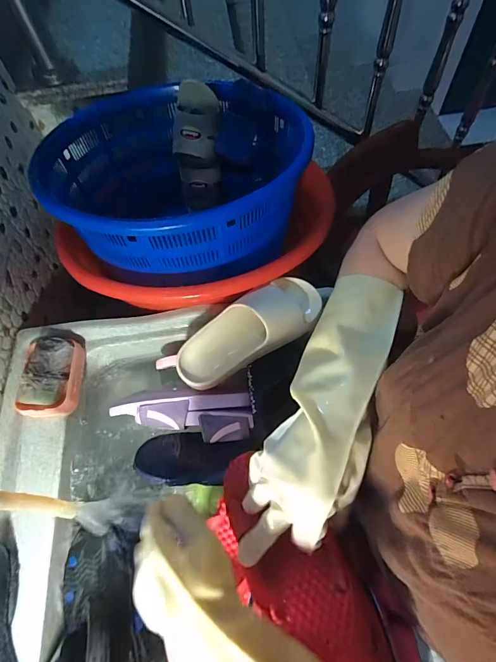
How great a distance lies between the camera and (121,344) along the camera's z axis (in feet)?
2.054

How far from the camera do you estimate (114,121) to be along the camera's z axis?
0.729m

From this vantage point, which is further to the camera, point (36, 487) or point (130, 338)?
point (130, 338)

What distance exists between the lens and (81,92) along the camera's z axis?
716 millimetres

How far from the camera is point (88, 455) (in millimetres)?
578

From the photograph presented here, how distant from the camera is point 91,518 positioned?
1.574ft

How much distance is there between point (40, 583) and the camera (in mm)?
467

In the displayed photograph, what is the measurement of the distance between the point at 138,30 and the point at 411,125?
64.6cm

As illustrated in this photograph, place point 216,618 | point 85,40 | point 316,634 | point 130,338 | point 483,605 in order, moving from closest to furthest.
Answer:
point 483,605, point 216,618, point 316,634, point 130,338, point 85,40

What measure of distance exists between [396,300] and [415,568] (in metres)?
0.226

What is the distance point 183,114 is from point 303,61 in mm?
1342

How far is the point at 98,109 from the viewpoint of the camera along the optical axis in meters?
0.696

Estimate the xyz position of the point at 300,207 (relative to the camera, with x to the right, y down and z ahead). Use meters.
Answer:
(0.098, -0.233, 0.676)

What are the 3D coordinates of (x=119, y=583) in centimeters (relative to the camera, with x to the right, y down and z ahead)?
(-16.5, 32.4, 46.0)

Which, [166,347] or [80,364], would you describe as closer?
[80,364]

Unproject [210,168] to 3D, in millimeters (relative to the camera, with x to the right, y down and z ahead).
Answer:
(-79, -349, 768)

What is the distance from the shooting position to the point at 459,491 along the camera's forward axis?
0.731 feet

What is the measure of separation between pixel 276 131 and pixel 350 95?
88.1 cm

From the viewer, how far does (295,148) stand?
2.319 ft

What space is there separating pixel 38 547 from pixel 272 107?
0.816m

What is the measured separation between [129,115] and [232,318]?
1.698 feet

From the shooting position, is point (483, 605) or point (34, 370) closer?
point (483, 605)

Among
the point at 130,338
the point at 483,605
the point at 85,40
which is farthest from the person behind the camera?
the point at 85,40
